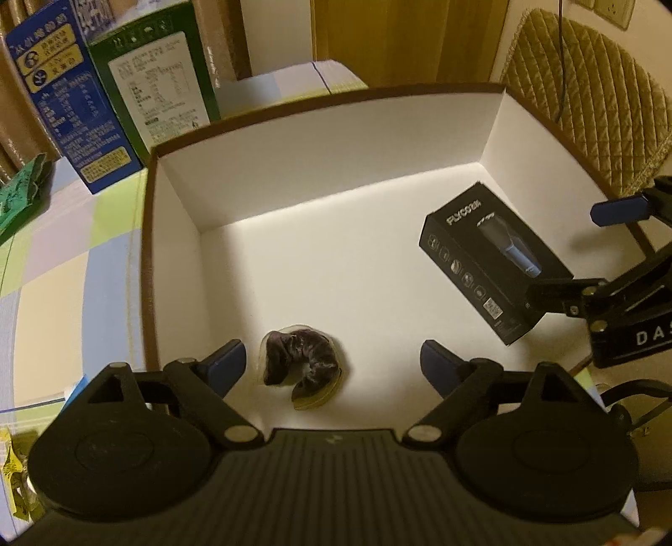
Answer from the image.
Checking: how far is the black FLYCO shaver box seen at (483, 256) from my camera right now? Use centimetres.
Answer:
22 centimetres from the camera.
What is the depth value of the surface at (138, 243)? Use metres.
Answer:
0.29 metres from the camera.
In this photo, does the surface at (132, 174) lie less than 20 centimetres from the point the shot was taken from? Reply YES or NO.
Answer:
NO
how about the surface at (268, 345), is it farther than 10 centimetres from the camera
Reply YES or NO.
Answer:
YES
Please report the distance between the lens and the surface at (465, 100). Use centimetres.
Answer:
About 25 centimetres from the camera.
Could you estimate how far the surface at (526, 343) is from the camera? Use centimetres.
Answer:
Around 23 centimetres.
